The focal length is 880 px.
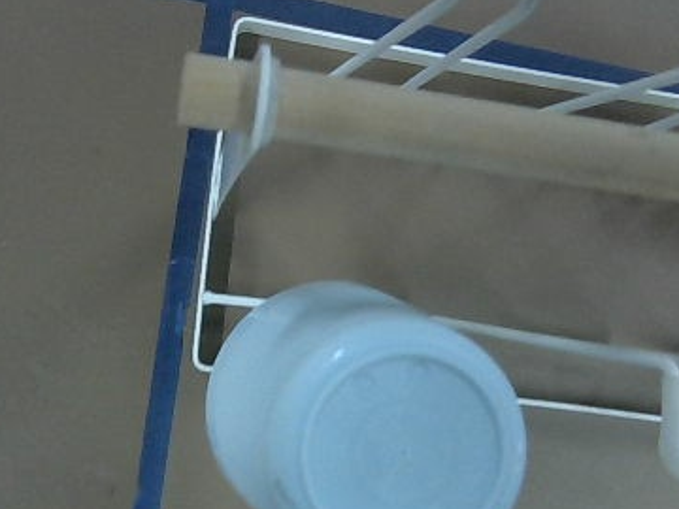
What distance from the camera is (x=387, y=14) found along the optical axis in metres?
0.348

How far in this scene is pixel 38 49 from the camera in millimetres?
324

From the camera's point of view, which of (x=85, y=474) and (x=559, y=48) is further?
(x=559, y=48)

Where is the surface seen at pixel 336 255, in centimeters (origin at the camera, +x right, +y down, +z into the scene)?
(-0.1, 0.1, 34.0)

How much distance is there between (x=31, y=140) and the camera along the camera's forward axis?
0.323 m

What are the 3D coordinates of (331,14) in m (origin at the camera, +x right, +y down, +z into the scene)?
(-0.003, -0.092, 0.344)

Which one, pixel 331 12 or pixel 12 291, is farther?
pixel 331 12

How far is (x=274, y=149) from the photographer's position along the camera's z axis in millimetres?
337

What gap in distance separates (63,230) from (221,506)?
4.74 inches

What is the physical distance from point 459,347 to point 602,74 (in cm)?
20.9

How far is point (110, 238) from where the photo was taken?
32.6 cm

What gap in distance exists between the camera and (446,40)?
0.351 meters

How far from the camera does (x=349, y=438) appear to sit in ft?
0.604

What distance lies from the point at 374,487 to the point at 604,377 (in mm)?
197

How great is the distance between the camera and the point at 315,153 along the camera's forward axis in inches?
13.39

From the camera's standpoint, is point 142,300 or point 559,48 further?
point 559,48

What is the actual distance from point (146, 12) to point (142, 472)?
0.566 feet

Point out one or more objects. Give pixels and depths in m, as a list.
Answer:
- pale grey-blue plastic tumbler (370, 430): 0.186 m
